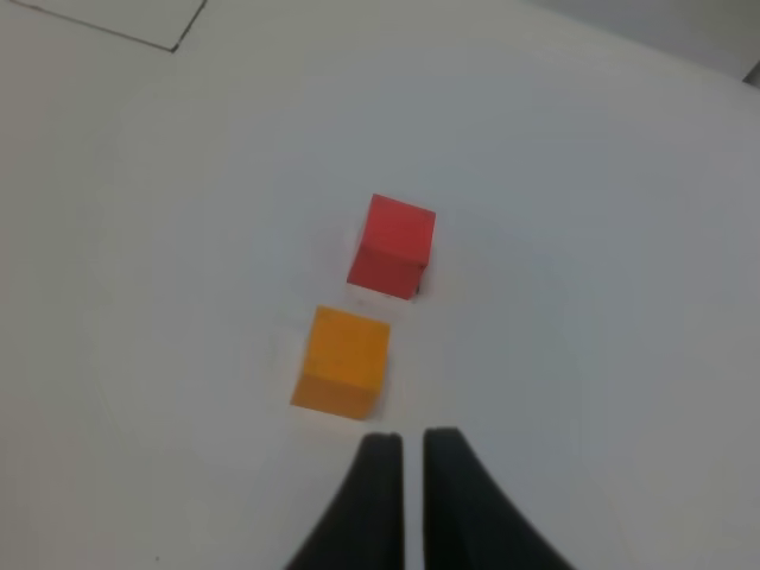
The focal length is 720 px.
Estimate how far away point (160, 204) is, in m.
0.427
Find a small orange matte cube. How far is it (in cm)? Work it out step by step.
Pixel: (347, 350)
Edge pixels: (331, 412), (358, 316)
Size in the image = √((358 − 331)² + (412 − 316)²) = 100 px
Physical size ≈ 5.2 cm
Depth = focal length × physical size / size in the image = 720 × 5.2 / 100 = 37.4 cm
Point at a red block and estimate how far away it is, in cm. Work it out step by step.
Pixel: (392, 260)
Edge pixels: (381, 292), (407, 205)
Size in the image = √((407 − 381)² + (292 − 205)²) = 91 px
Physical size ≈ 5.4 cm
Depth = focal length × physical size / size in the image = 720 × 5.4 / 91 = 42.7 cm
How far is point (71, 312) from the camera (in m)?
0.372
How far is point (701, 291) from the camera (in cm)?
50.9
